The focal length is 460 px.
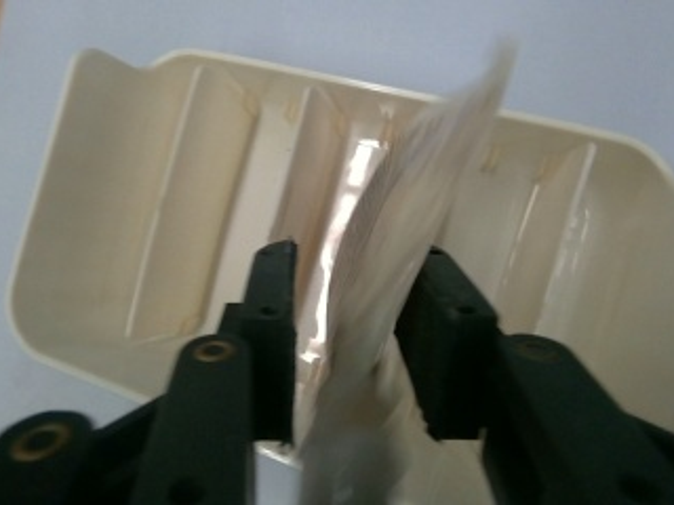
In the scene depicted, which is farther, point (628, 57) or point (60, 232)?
point (628, 57)

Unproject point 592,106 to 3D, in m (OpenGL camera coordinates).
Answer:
(0.120, 0.069, -0.225)

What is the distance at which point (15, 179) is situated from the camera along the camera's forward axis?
0.27 meters

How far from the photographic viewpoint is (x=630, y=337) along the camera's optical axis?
0.567 feet

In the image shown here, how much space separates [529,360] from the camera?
6.9 centimetres

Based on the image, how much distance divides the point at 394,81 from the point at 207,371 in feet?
0.69

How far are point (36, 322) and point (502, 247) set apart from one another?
0.687 feet

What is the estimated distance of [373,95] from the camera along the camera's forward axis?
7.71 inches

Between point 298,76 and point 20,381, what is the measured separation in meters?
0.25

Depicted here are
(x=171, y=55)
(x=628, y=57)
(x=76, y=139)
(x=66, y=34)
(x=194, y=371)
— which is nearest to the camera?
(x=194, y=371)

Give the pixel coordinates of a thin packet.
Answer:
(401, 224)

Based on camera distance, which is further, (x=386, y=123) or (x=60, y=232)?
(x=386, y=123)

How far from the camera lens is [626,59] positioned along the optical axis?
8.77 inches

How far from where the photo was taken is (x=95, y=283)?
20.3 centimetres

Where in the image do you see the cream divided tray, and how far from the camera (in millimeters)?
(114, 200), 201 millimeters

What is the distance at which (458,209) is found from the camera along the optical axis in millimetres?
229

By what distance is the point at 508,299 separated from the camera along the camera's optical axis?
0.22 metres

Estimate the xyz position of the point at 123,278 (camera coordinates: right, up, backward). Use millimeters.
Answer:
(-105, -13, -216)

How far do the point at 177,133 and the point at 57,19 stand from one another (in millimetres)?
165
